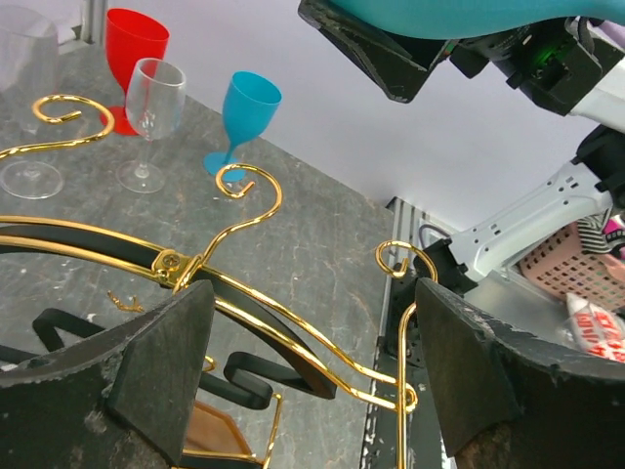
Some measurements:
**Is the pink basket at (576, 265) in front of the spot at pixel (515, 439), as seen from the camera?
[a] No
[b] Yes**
a

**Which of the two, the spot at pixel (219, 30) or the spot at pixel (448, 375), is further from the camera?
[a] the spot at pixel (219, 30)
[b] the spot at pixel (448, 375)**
a

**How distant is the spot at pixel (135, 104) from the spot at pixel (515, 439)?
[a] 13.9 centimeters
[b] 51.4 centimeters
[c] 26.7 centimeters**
b

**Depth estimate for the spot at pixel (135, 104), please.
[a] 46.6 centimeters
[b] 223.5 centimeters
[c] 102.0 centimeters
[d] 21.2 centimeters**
a

